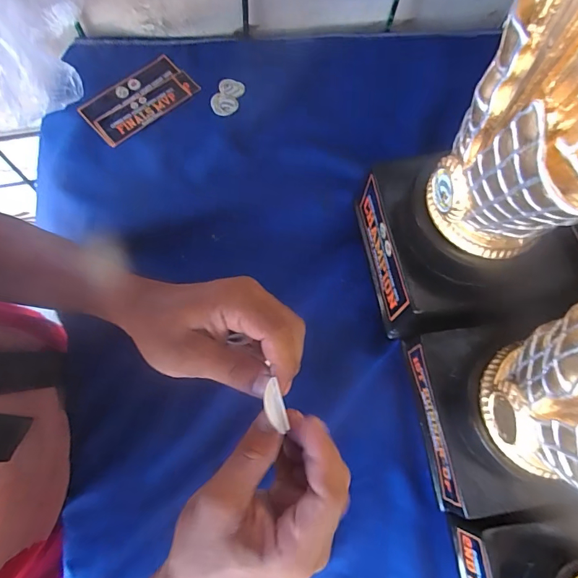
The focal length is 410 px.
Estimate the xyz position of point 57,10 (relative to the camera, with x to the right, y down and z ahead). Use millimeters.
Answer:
(-263, -316, 467)

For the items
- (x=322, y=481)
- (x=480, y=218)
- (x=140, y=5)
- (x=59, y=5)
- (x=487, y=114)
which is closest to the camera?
(x=322, y=481)

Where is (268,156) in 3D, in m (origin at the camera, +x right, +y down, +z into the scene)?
(-0.026, -0.164, 0.510)

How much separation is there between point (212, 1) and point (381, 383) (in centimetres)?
50.7

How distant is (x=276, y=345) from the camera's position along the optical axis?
250 millimetres

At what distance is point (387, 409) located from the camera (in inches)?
16.47

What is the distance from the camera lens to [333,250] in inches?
19.00

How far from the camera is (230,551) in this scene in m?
0.22

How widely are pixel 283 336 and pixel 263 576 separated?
0.13 metres

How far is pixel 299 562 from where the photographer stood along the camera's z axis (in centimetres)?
21.7

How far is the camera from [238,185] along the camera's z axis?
1.607ft

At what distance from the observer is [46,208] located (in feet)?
1.60

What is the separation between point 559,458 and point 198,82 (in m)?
0.56

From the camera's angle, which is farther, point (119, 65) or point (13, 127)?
point (13, 127)

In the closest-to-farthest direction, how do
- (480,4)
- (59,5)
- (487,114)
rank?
1. (487,114)
2. (59,5)
3. (480,4)

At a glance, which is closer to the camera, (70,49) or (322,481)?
(322,481)

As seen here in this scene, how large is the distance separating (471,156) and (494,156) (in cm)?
3.6

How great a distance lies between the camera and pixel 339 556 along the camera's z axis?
381mm

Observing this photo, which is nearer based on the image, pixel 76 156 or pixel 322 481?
pixel 322 481

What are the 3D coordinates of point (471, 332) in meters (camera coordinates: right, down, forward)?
(0.174, 0.041, 0.392)

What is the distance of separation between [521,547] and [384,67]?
581 millimetres

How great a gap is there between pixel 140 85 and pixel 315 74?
0.23m

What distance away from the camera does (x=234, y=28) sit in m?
0.56
